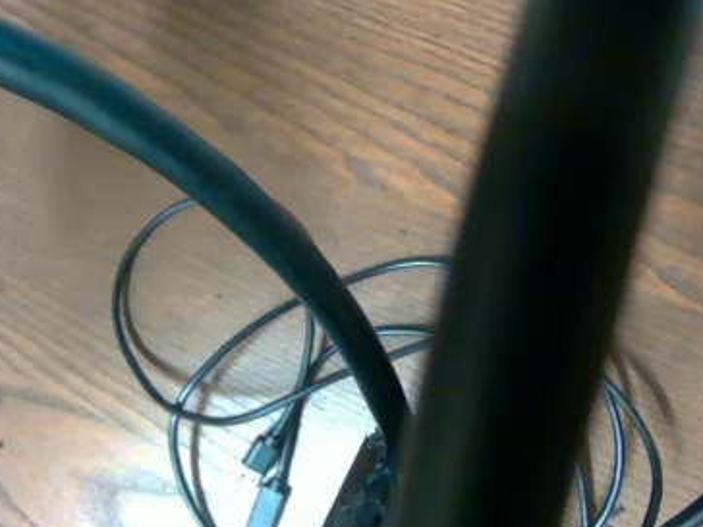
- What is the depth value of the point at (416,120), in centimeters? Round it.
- ~35 cm
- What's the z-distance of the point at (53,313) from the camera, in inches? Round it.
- ~15 in
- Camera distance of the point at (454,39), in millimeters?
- ~348 mm
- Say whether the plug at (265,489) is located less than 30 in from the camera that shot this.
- yes
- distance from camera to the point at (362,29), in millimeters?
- ~363 mm
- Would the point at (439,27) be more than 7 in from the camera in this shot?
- yes
